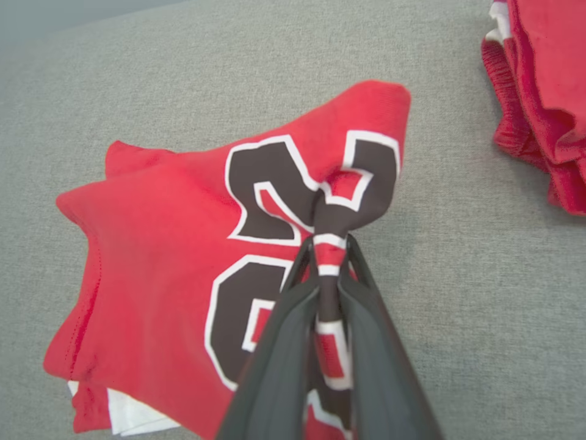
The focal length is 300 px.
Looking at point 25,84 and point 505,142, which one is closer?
point 505,142

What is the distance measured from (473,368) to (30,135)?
0.41 meters

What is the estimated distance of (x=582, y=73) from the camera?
5.27 inches

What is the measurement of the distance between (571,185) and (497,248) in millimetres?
47

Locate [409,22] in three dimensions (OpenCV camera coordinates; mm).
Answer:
(93, -157, 228)

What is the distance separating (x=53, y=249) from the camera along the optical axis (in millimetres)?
243

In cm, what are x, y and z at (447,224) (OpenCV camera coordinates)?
(9.0, 0.3, 16.8)

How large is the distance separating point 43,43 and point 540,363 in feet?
1.84

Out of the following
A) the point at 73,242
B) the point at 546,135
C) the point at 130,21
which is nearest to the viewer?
the point at 546,135

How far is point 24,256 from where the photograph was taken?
0.25m

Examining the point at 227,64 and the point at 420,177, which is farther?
the point at 227,64

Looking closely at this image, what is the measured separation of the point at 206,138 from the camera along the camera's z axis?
23.3 cm

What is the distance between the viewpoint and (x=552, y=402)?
132mm

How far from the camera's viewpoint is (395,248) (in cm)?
17.1

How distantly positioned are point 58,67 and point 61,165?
5.70 inches

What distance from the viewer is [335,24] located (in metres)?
0.25

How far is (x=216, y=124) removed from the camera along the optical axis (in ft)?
0.77

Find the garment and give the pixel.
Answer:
(171, 244)
